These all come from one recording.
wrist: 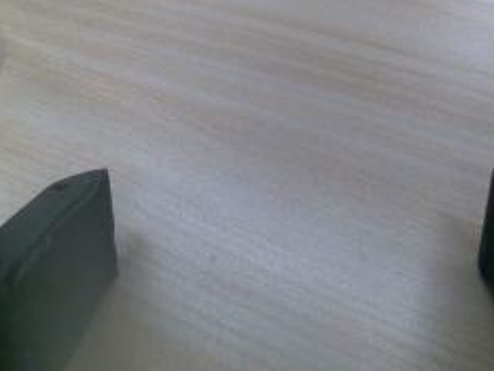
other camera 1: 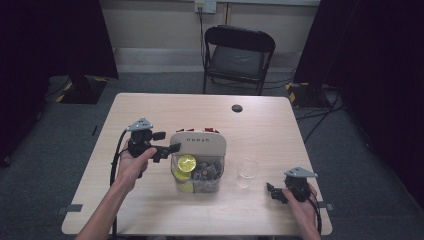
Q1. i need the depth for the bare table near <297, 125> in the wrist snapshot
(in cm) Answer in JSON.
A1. {"estimate_cm": 11.9}

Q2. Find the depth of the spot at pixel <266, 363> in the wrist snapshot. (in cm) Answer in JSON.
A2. {"estimate_cm": 9.4}

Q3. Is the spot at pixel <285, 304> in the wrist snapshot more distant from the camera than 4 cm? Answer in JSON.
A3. {"estimate": true}

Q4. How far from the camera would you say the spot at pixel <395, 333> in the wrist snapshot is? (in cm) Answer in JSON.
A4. {"estimate_cm": 9.6}

